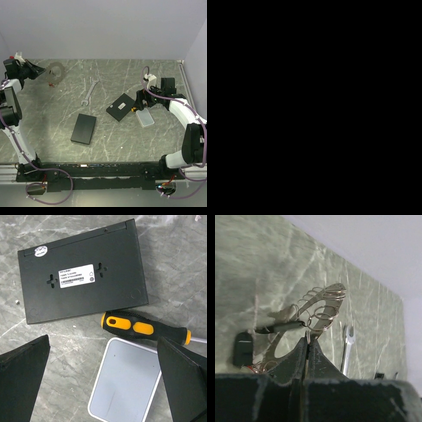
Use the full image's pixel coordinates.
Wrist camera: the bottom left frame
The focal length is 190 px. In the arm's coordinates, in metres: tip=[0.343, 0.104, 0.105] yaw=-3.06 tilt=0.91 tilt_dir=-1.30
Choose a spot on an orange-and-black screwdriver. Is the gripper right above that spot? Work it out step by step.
Orange-and-black screwdriver: pixel (144, 328)
Where the gripper would land: (120, 335)
Error right in the image ≈ 0.028 m
Error up in the image ≈ 0.008 m
Image right, in the arm's axes = (cos(yaw), sin(yaw)) = (cos(-3.06), sin(-3.06)) = (-0.997, -0.082)
Image up, in the arm's axes = (-sin(yaw), cos(yaw)) = (0.082, -0.997)
Move = error right × image right + error up × image up = 0.028 × (-0.997, -0.082) + 0.008 × (0.082, -0.997) = (-0.027, -0.010) m
Target = tip + move = (0.343, 0.104) + (-0.027, -0.010) = (0.316, 0.094) m
Length of the move = √((-0.027)² + (-0.010)²) = 0.029 m
Lined up (within 0.02 m)? 0.029 ≥ 0.02, so no
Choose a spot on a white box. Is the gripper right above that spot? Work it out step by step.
White box: pixel (126, 380)
Where the gripper would land: (120, 335)
Error right in the image ≈ 0.008 m
Error up in the image ≈ -0.055 m
Image right, in the arm's axes = (cos(yaw), sin(yaw)) = (cos(-3.06), sin(-3.06)) = (-0.997, -0.082)
Image up, in the arm's axes = (-sin(yaw), cos(yaw)) = (0.082, -0.997)
Move = error right × image right + error up × image up = 0.008 × (-0.997, -0.082) + (-0.055) × (0.082, -0.997) = (-0.012, 0.054) m
Target = tip + move = (0.343, 0.104) + (-0.012, 0.054) = (0.331, 0.158) m
Length of the move = √((-0.012)² + 0.054²) = 0.055 m
Lined up (within 0.02 m)? 0.055 ≥ 0.02, so no
